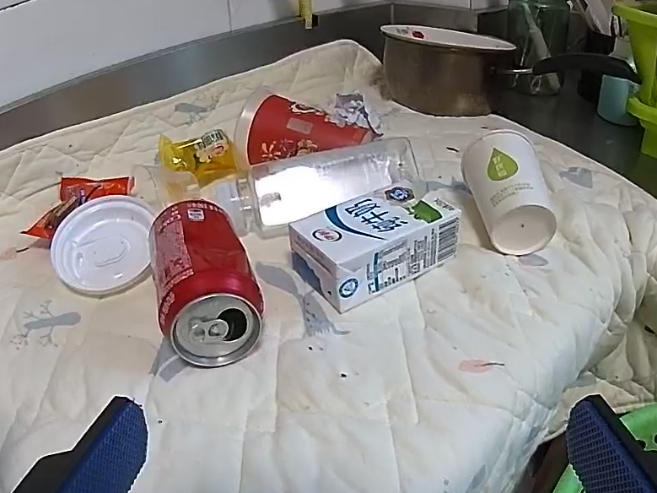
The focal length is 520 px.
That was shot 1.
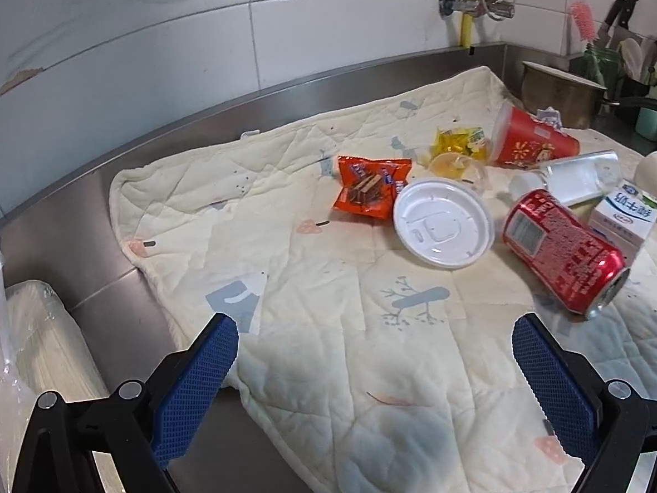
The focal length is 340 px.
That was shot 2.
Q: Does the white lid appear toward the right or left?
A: Right
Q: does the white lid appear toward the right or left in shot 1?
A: Left
